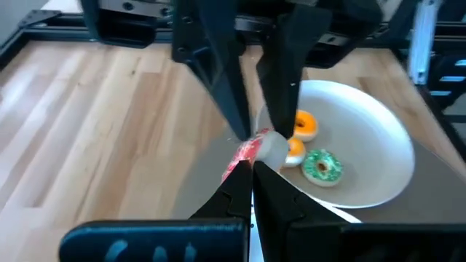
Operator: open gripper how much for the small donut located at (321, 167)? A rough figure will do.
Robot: 5 cm.
